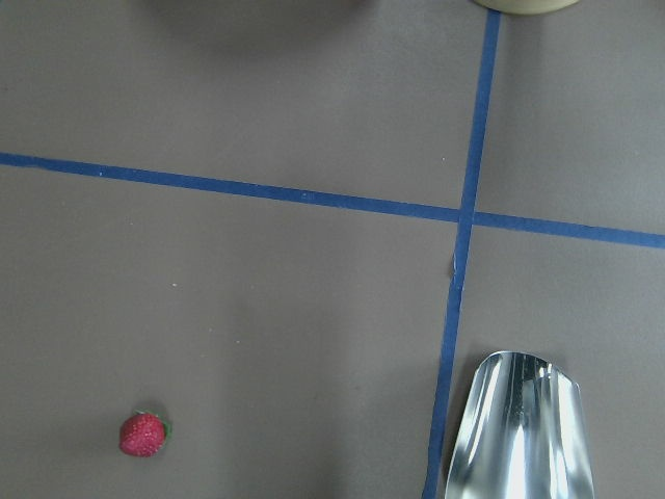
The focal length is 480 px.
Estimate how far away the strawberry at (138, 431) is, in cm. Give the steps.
True span ≈ 3.3 cm
Opposite edges: (123, 422), (162, 446)
Span in pixels = √((162 - 123)² + (446 - 422)²) = 46 px
Depth = focal length · true span / span in pixels = 480 · 3.3 / 46 = 34.4 cm
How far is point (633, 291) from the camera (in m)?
0.35
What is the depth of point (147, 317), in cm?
37.5
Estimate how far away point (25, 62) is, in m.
0.39
